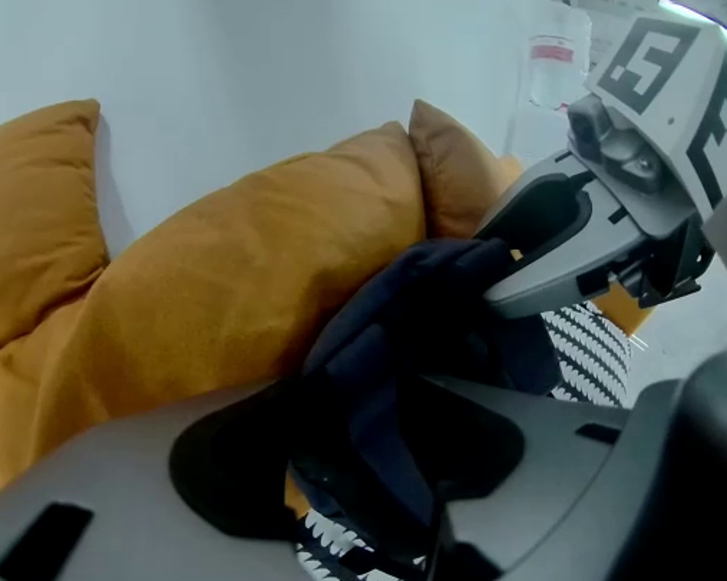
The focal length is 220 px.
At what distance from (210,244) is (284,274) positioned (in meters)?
0.039

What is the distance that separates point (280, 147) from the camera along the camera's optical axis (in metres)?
0.215

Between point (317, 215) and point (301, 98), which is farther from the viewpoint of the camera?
point (301, 98)

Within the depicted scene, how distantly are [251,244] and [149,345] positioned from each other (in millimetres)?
63

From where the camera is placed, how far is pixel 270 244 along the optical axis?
98mm

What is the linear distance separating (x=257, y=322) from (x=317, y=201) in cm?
7.7

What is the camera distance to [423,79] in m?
0.301

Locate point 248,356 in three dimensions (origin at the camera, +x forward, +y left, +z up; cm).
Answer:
(8.6, 5.0, -3.0)

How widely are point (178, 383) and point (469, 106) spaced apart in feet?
2.445

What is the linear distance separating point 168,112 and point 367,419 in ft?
0.952

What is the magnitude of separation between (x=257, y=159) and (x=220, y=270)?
19.6 centimetres

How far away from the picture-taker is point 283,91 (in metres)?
0.179

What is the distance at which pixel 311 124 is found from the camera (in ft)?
0.741

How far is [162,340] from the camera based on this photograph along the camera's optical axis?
0.215ft

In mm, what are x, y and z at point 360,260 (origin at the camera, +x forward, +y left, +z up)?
(130, 2, 18)

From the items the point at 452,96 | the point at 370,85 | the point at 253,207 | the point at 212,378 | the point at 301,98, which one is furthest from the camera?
the point at 452,96

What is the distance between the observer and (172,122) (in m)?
0.123

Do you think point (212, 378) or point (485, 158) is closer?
point (212, 378)

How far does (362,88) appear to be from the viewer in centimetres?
24.0

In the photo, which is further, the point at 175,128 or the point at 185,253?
the point at 175,128

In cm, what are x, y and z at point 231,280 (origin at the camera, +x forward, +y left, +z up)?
(8.5, 5.8, 0.4)

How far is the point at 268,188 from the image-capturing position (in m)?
0.108

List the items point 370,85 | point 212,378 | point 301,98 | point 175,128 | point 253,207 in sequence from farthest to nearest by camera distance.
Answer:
point 370,85, point 301,98, point 175,128, point 253,207, point 212,378
